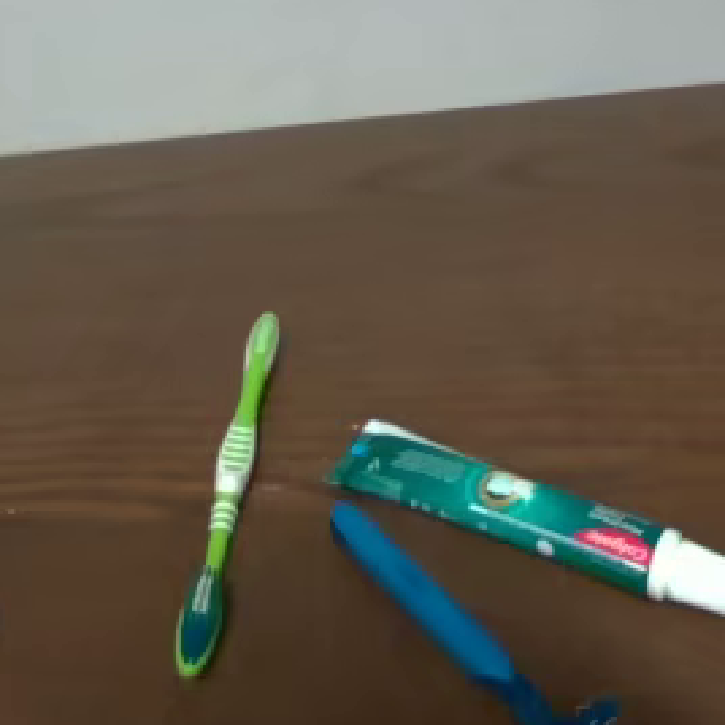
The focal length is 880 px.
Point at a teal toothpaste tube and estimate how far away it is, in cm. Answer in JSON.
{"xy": [399, 466], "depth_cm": 31.6}
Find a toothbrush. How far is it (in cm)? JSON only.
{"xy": [201, 615], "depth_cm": 27.4}
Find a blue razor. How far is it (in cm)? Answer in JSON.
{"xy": [407, 580], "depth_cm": 27.2}
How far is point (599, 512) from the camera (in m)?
0.282
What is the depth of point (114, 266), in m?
0.482
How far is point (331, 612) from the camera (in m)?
0.281
